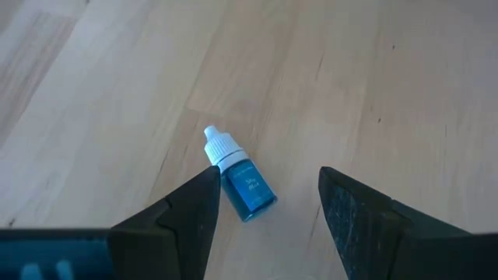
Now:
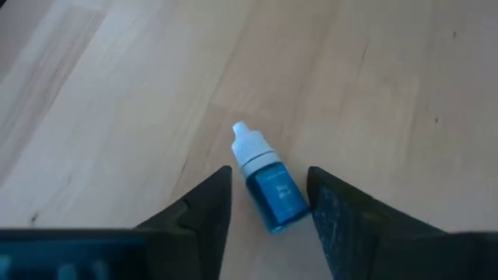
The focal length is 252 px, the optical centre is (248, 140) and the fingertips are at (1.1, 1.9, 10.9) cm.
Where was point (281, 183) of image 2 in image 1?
[249, 177]
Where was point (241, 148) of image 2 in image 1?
[213, 149]
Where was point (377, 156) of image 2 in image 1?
[332, 152]
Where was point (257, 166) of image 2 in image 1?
[229, 163]
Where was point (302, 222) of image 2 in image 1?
[271, 209]
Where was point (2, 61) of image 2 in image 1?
out of view
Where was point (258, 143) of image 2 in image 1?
[228, 143]
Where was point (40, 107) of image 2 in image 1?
[12, 113]
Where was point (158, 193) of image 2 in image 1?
[136, 193]
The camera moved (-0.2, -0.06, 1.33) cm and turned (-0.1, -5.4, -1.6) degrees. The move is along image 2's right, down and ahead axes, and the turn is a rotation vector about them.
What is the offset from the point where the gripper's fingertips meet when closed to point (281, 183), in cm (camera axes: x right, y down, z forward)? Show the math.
In image 1: (249, 177)
Lens distortion: small
Corrected for the turn = (249, 177) rotated by (0.1, 5.4, 1.6) degrees = (272, 177)
Disparity in x = 272 - 281 = -9 px, too small to triangulate
Depth ~ 9.7 cm
Right of the camera = (x - centre x) * depth / focal length = (281 - 248) * 9.7 / 252 = 1.3 cm
Down from the camera = (y - centre y) * depth / focal length = (183 - 140) * 9.7 / 252 = 1.7 cm
Offset = (right, down, depth) - fingertips = (1.3, 1.7, 9.7) - (1.1, 1.9, 10.9) = (0.2, -0.2, -1.2) cm
Between the fingers? yes
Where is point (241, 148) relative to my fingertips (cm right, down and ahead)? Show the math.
In image 1: (213, 149)
Lens distortion: small
Corrected for the turn = (213, 149) rotated by (0.1, 5.4, 1.6) degrees = (237, 148)
Disparity in x = 237 - 241 = -4 px, too small to triangulate
Depth ~ 10.7 cm
Right of the camera = (x - centre x) * depth / focal length = (241 - 248) * 10.7 / 252 = -0.3 cm
Down from the camera = (y - centre y) * depth / focal length = (148 - 140) * 10.7 / 252 = 0.3 cm
Offset = (right, down, depth) - fingertips = (-0.3, 0.3, 10.7) - (1.1, 1.9, 10.9) = (-1.4, -1.6, -0.2) cm
Between the fingers? maybe
